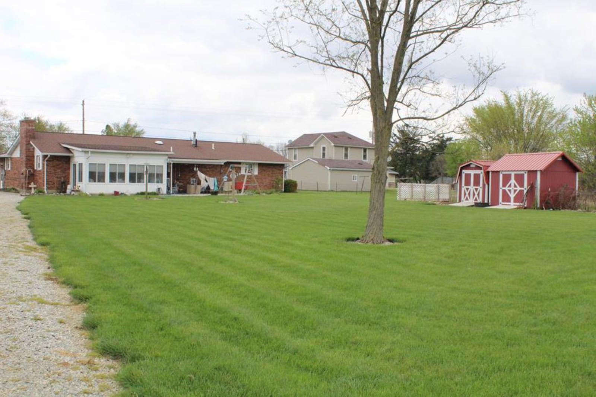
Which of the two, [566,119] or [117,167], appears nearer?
[117,167]

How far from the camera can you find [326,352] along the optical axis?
17.0 feet

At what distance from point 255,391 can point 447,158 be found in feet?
180

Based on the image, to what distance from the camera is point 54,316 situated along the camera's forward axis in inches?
252

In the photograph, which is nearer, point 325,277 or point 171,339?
point 171,339

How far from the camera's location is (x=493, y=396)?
4.20 m

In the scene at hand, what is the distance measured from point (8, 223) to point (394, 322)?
44.3 ft

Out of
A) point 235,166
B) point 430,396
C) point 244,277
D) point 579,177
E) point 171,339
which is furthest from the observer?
point 235,166

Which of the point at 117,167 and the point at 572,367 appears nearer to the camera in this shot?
the point at 572,367

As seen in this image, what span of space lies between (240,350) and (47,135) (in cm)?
3755

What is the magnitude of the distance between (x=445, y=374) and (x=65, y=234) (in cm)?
1107

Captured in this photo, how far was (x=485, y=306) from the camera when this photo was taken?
6953 mm

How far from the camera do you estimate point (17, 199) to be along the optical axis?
28359 millimetres

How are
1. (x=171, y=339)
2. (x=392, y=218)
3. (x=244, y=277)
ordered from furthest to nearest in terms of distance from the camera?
(x=392, y=218) > (x=244, y=277) > (x=171, y=339)

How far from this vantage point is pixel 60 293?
7.54m

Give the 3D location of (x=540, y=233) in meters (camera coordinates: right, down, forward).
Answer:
(6.62, 0.94, 15.17)

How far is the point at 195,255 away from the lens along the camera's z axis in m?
10.5

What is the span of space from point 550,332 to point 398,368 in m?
2.13

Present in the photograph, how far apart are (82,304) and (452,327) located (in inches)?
176

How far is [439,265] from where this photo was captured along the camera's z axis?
9844mm

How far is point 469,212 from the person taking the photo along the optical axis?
24.9 meters

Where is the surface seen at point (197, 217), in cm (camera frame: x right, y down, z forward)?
(-343, 65, 1902)

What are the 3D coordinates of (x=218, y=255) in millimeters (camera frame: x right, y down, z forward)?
(-1514, 1080, 10539)
